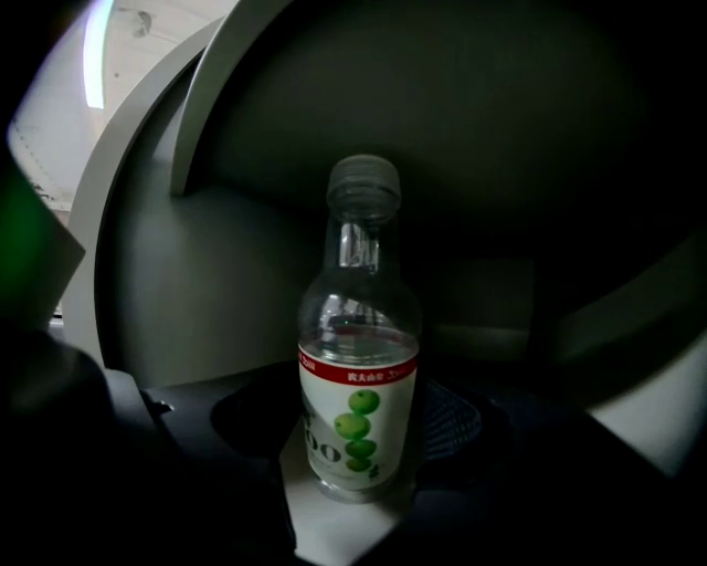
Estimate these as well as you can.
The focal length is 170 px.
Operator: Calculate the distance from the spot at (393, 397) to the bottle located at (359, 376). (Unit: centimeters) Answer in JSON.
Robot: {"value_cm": 2.0}
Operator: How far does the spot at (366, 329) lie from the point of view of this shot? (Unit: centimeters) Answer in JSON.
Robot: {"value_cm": 6.5}
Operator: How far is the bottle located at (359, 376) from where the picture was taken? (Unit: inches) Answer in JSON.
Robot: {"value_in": 2.3}
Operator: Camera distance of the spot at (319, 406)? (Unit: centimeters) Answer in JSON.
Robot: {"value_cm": 6.3}
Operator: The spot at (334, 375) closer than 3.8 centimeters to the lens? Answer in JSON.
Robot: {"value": false}
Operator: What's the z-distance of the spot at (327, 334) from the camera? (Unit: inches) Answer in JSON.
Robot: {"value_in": 2.6}
